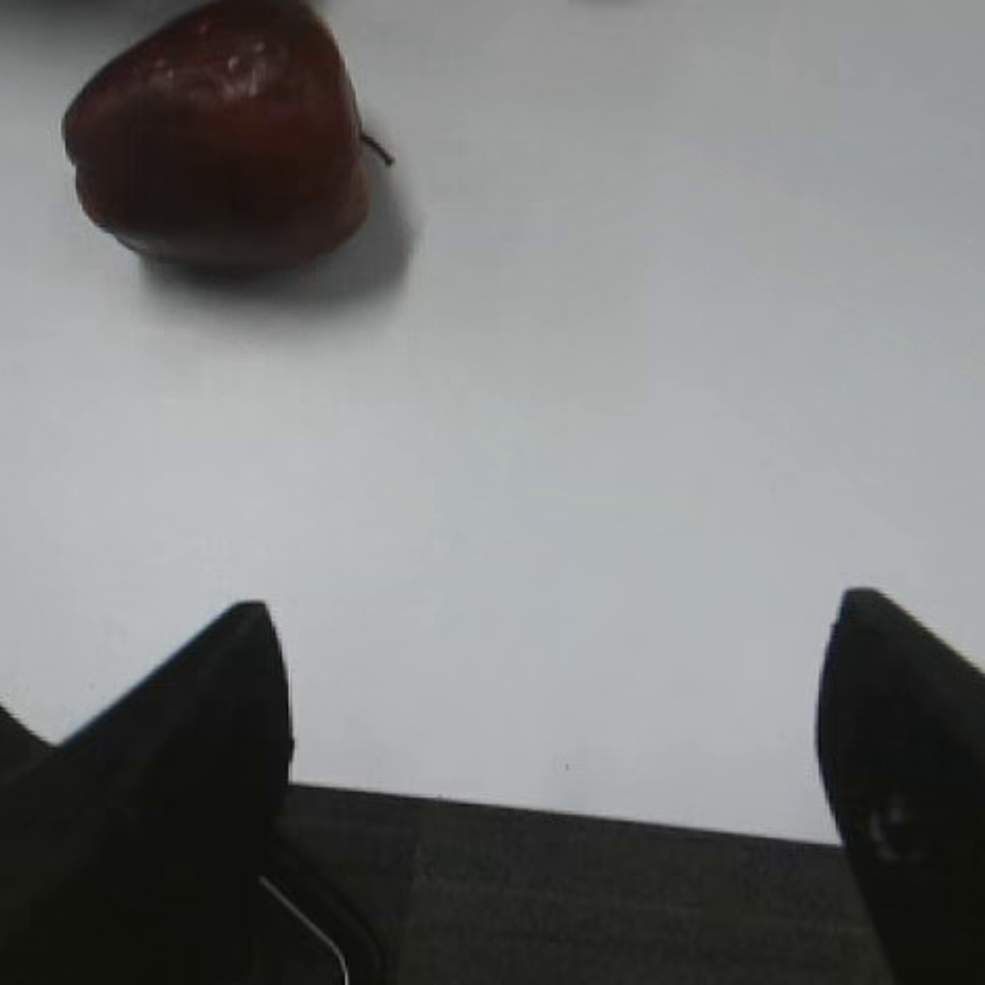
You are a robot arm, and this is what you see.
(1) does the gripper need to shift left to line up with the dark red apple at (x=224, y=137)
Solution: yes
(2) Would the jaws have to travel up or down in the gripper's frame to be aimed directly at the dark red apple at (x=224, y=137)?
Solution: up
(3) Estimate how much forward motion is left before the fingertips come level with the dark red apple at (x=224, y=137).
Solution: about 179 millimeters
